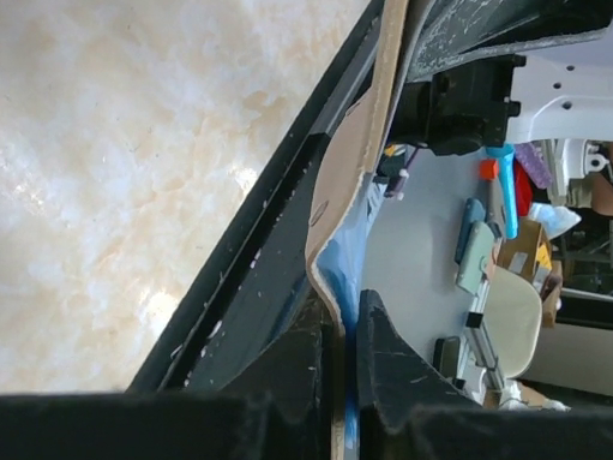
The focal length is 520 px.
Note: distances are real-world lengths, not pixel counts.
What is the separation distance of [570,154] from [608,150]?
0.398 feet

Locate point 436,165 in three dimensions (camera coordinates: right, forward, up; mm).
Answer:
(180, 709, 90)

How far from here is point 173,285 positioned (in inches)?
13.64

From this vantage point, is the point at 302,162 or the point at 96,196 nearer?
the point at 96,196

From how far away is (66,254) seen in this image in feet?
0.934

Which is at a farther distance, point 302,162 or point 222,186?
point 302,162

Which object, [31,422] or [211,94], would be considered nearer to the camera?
[31,422]

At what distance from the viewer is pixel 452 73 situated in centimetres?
46.1

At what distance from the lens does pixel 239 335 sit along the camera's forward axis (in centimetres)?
40.0

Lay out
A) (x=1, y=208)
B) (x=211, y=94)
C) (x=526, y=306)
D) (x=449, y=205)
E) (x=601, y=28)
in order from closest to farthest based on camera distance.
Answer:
(x=601, y=28) < (x=1, y=208) < (x=211, y=94) < (x=449, y=205) < (x=526, y=306)

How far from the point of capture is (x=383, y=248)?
0.588m

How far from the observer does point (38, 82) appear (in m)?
0.266

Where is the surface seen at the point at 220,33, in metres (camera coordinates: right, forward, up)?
(-0.059, 0.366, 0.137)

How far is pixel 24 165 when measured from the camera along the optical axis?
0.865 feet

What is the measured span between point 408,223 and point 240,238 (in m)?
0.302

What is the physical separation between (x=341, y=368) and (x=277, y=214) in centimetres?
34.3

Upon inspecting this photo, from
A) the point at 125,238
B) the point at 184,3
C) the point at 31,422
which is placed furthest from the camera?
the point at 184,3

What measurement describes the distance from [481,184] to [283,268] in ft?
1.836

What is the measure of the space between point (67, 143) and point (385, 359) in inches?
9.65

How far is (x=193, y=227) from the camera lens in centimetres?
35.8

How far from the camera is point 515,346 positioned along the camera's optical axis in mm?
1347

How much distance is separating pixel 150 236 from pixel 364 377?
0.879 feet

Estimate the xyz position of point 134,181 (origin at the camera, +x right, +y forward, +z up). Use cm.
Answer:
(-10.1, 31.7, 2.8)
